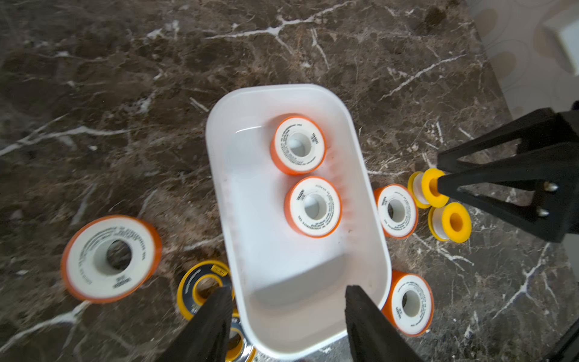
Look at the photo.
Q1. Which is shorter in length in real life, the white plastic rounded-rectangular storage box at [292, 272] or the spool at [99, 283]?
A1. spool

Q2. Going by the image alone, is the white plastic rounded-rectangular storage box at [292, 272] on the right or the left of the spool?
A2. right

